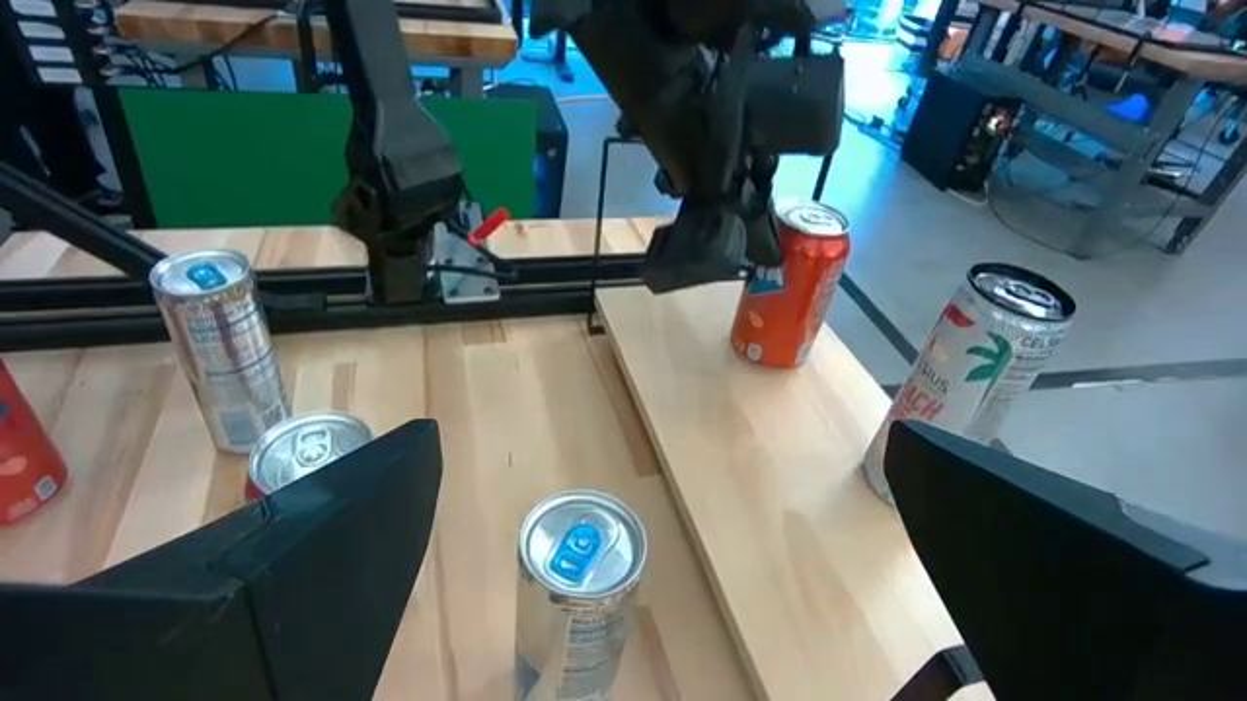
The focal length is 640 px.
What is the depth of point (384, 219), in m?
0.49
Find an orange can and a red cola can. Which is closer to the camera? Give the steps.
Orange can: pixel (786, 295), depth ≈ 46.1 cm
Red cola can: pixel (32, 466), depth ≈ 36.9 cm
Depths: 36.9 < 46.1
Closer to the camera: red cola can
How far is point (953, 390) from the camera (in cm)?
34.5
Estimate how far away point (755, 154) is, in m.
0.35
